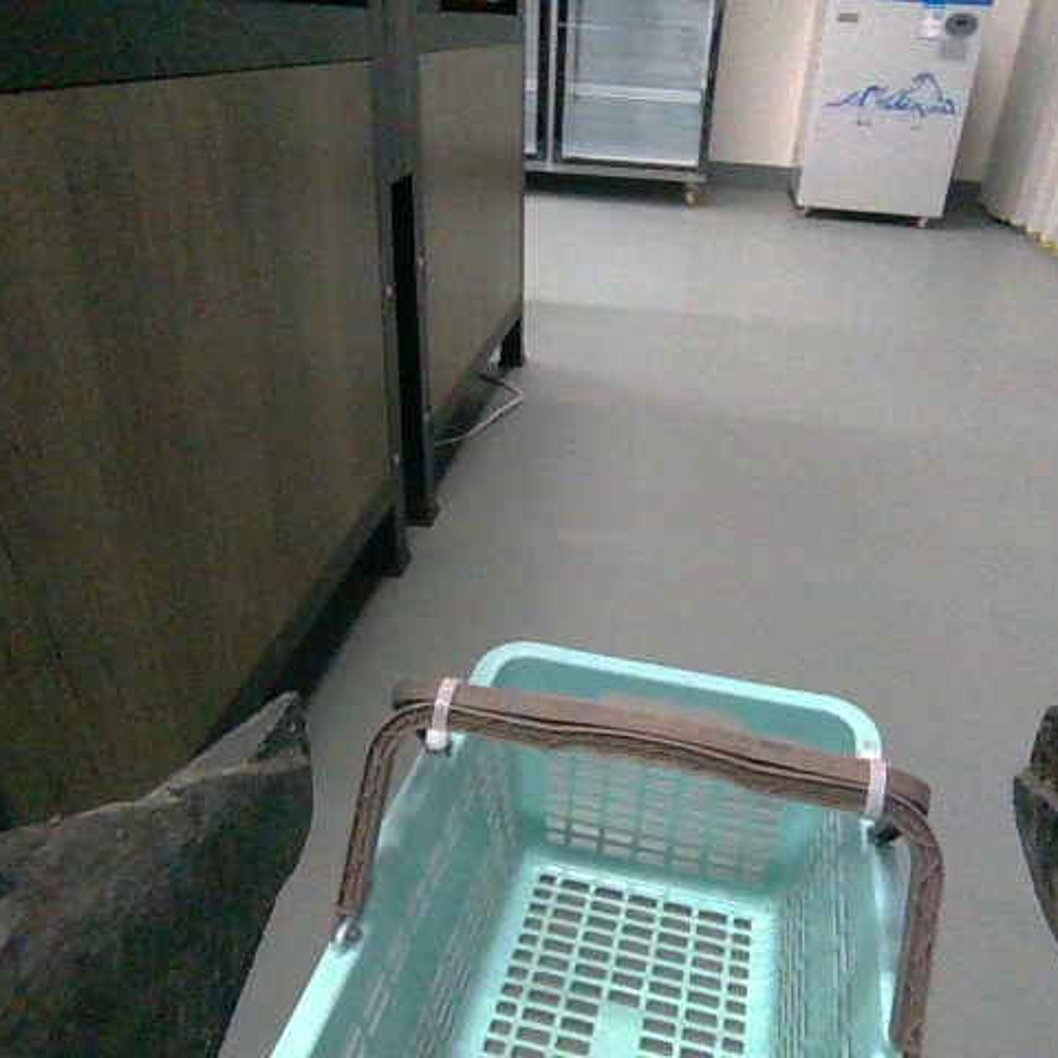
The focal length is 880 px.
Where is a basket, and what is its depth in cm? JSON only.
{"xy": [633, 869], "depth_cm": 71.1}
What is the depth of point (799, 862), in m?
0.672
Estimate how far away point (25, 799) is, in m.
0.462
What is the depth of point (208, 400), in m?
0.615
